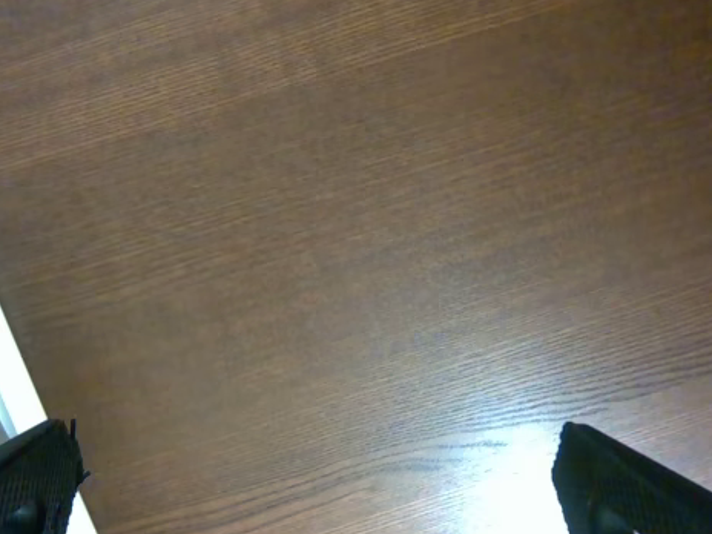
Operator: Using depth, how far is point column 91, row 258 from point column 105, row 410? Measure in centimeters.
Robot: 9.8
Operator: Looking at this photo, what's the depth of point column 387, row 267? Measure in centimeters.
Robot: 33.3
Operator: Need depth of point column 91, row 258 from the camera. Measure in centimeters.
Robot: 30.1
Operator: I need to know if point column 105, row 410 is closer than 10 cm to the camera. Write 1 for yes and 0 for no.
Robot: 0
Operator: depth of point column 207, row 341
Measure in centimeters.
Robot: 31.6
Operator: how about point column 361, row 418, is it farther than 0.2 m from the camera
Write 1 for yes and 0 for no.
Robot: 1
